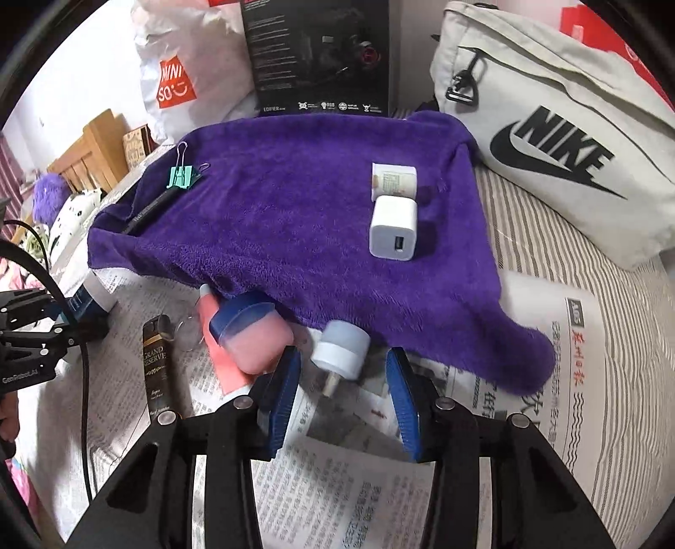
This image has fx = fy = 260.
Q1. Where along the depth axis is the small pale blue capped bottle at <341, 348>, counting from the camera? Round it.
A1. 11 cm

Q2. Pick the nearer of the blue cap at <242, 310> and the small white roll at <394, 180>.
A2. the blue cap

Q3. Estimate the camera's range to the white charger at <394, 228>. Round it.
A3. 14 cm

Q4. what depth is the dark brown tube at <154, 362> at
Round it.
A4. 12 cm

